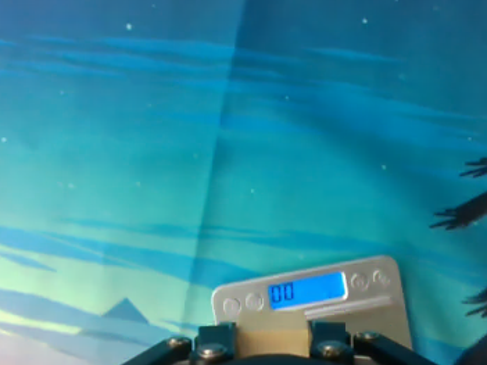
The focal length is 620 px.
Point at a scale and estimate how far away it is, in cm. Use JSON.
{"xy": [348, 292], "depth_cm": 34.5}
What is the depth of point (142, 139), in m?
0.344
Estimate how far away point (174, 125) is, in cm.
34.4
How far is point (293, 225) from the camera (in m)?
0.351
